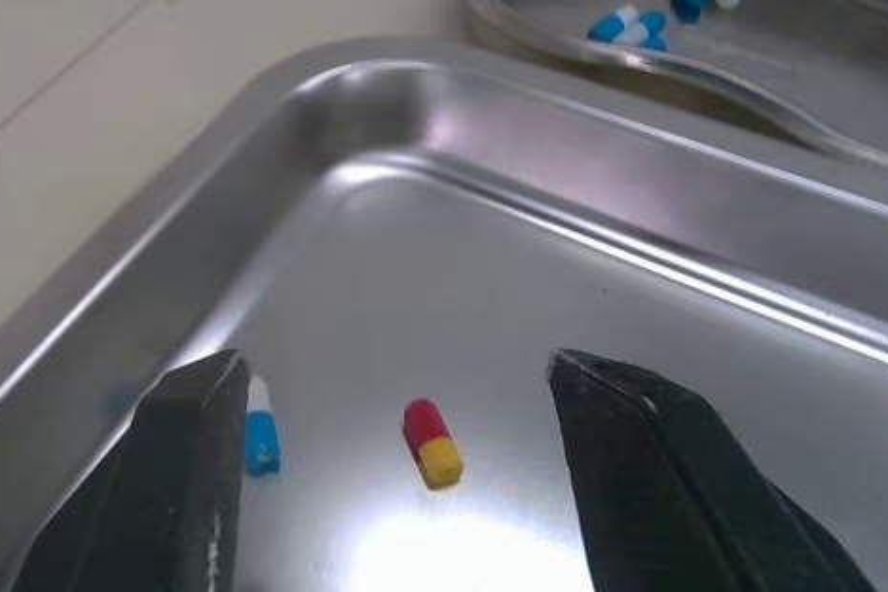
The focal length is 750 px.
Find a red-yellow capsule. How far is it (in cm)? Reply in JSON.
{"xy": [425, 435], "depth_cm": 15.1}
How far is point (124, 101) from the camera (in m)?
0.228
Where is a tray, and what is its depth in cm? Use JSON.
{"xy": [832, 42], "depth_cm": 23.5}
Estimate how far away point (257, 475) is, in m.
0.153
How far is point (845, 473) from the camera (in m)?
0.153
